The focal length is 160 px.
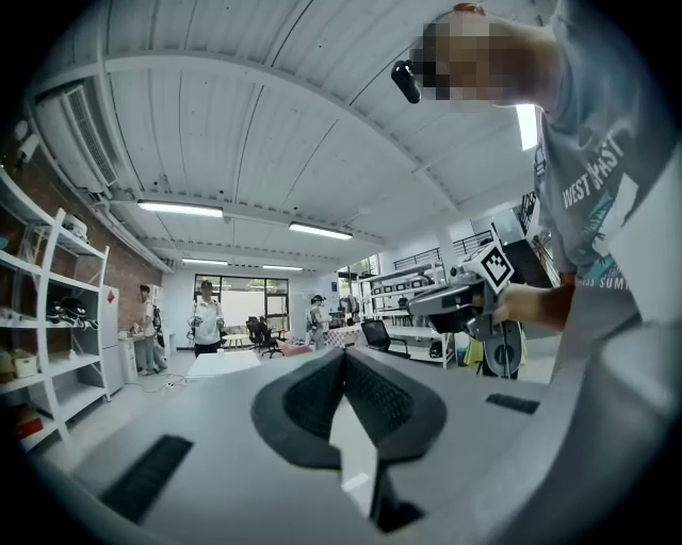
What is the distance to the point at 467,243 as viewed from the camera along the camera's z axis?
6.557 meters

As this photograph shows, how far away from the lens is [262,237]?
3387mm

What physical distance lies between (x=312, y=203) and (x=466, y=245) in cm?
768.1

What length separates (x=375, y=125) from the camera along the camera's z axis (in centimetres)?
119.6

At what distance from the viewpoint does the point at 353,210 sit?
9.062ft

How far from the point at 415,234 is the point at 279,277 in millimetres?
4207

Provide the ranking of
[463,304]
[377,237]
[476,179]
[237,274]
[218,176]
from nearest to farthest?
1. [463,304]
2. [218,176]
3. [476,179]
4. [377,237]
5. [237,274]

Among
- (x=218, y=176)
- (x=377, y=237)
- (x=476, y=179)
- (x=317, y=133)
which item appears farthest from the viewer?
(x=377, y=237)

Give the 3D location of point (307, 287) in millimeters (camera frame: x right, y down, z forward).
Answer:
(-1153, 519, 5309)

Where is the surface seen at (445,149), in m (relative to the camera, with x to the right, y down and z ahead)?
(1.247, -1.479, 1.453)

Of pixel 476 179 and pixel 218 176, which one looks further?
pixel 476 179

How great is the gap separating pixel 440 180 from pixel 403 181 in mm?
629

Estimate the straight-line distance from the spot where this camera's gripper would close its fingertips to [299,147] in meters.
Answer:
1.991

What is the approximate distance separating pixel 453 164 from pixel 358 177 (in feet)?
4.454

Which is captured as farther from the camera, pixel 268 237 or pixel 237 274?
pixel 237 274

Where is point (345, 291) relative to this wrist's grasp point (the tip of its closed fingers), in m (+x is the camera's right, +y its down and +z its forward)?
(0.132, 0.612, 5.588)

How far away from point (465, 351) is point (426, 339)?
4.268 feet

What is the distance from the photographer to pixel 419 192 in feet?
7.611

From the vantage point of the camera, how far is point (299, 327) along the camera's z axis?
5.108 m

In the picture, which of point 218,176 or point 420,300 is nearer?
point 420,300

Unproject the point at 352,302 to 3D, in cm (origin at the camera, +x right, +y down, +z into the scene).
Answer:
(35.2, 103.9, 542.6)

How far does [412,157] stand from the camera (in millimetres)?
1578

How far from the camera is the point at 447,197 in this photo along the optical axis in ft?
7.038

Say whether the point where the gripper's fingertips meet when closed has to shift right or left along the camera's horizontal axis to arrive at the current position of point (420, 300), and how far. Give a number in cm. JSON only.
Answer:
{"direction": "right", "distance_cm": 12.0}

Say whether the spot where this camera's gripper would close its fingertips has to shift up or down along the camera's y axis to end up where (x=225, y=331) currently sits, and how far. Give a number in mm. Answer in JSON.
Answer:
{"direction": "down", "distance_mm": 1990}

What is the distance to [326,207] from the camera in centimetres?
258.4

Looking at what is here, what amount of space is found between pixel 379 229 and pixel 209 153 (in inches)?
130.35
